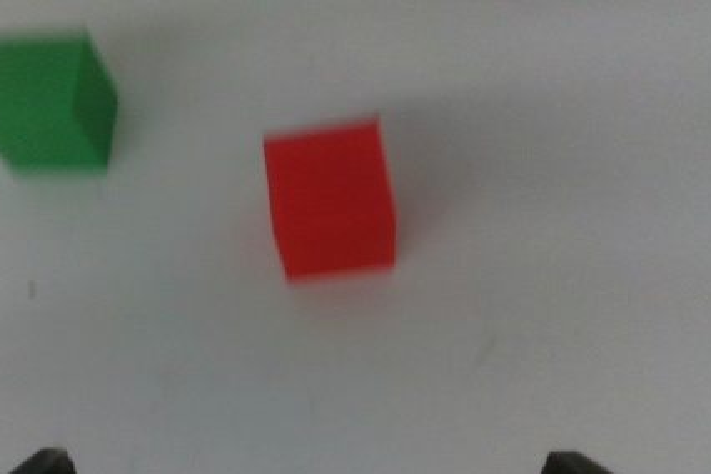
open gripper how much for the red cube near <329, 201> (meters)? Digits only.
0.048
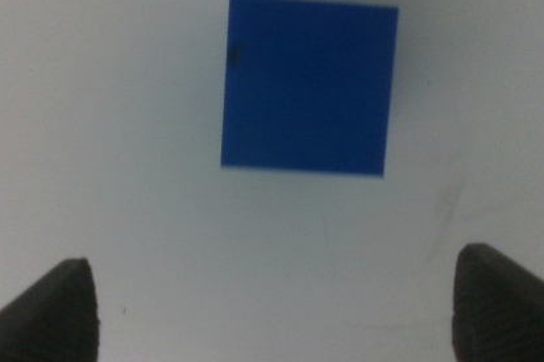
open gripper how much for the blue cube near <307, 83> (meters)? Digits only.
0.049
